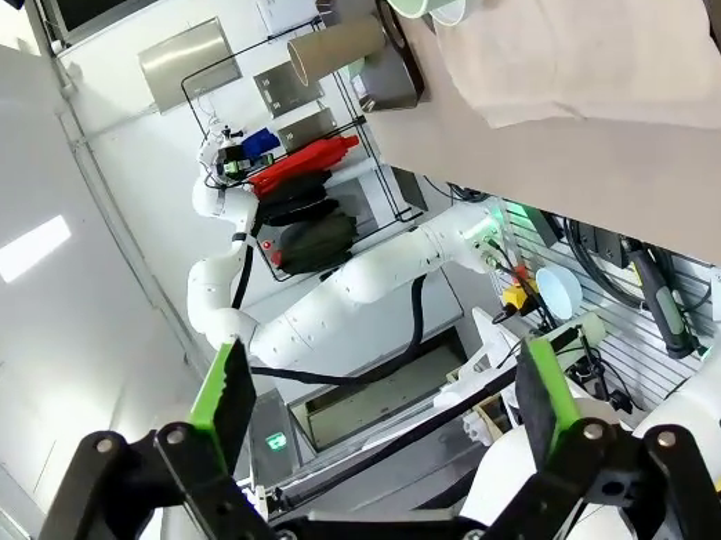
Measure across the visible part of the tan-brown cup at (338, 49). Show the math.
Real span ≈ 7.4 cm
Opposite edges: (327, 27), (346, 66)
Span in pixels = √((346 − 327)² + (66 − 27)²) = 43 px
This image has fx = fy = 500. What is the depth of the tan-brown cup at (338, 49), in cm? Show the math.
Depth = focal length × real span / span in pixels = 500 × 7.4 / 43 = 86.0 cm
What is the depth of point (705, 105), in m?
0.286
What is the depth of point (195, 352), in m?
4.585
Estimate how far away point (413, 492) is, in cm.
347.7
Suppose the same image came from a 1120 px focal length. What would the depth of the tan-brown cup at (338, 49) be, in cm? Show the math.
Depth = focal length × real span / span in pixels = 1120 × 7.4 / 43 = 192.7 cm
